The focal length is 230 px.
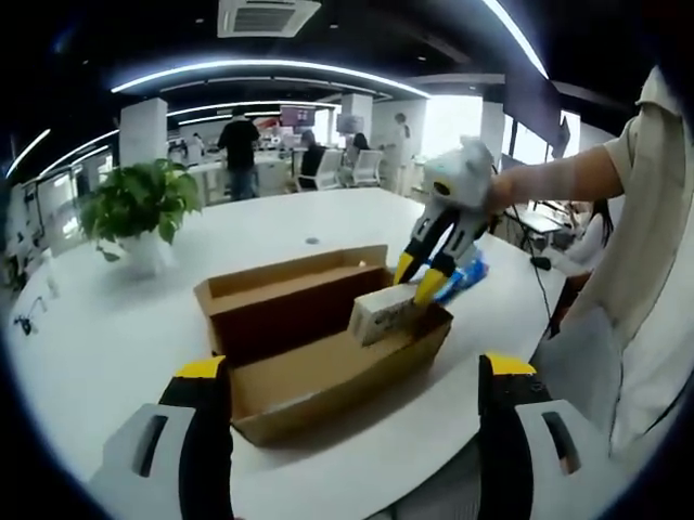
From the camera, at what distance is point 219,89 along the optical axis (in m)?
3.698

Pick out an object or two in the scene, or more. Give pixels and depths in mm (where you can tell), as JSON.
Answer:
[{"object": "brown cardboard shoe box", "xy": [325, 363], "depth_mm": 303}, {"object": "white printed carton", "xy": [380, 312], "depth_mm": 230}, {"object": "potted plant", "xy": [136, 206]}, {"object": "white table", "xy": [130, 314]}]

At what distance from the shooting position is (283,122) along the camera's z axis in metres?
2.802

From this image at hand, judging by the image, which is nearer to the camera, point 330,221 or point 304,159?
point 330,221

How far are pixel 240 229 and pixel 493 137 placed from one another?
5.159m

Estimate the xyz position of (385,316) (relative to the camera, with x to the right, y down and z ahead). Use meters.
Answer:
(0.032, 0.063, 0.239)

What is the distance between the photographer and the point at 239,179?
2444 millimetres

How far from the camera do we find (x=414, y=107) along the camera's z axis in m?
4.929

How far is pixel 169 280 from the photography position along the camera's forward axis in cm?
42.4

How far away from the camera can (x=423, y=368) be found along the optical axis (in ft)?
0.999

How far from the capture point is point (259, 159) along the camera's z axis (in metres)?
2.897

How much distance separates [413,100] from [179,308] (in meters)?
6.542

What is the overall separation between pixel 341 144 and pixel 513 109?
3.505 m

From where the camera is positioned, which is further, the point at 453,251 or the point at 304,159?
the point at 304,159

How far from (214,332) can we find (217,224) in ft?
2.090

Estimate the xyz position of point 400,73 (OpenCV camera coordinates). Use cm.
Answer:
(102.1, -416.6, 383.9)

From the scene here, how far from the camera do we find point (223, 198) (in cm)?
269.3

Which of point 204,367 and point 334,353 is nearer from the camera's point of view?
point 204,367
